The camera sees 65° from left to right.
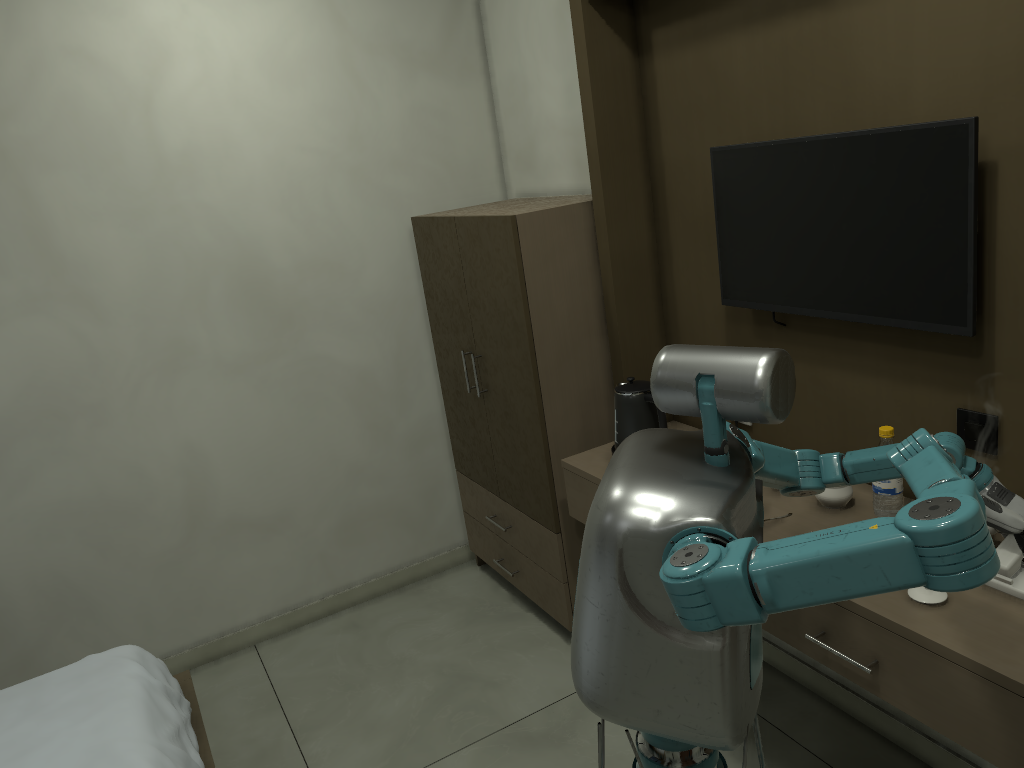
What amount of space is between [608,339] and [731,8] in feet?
3.411

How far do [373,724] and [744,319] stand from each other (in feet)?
5.679

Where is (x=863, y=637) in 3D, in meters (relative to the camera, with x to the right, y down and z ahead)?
(0.692, 0.499, 1.588)

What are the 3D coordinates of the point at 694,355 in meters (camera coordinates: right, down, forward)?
(0.285, -0.045, 1.261)

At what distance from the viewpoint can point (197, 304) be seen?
9.426 ft

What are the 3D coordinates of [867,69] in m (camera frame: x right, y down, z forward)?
(0.778, -0.688, 1.763)

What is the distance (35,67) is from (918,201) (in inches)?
100.85

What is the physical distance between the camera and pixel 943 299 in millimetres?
1668

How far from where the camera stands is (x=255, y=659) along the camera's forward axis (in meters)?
3.080

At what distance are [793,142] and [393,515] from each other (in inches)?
86.28

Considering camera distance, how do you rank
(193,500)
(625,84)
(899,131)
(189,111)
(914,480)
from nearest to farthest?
(914,480), (899,131), (625,84), (189,111), (193,500)

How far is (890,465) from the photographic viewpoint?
1610 mm

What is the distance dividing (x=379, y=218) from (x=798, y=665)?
2159 millimetres

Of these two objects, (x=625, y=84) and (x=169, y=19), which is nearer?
(x=625, y=84)

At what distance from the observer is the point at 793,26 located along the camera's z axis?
1.902 meters

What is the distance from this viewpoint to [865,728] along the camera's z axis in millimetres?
2285

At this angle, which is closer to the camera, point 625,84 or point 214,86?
point 625,84

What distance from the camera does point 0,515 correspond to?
2.696 m

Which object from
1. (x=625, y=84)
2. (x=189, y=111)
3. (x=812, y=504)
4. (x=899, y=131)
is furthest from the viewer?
(x=189, y=111)

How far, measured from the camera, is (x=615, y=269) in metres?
2.503

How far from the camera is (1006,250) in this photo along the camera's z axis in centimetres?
159.9

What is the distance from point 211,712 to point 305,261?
164.0 cm

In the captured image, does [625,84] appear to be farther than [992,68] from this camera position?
Yes
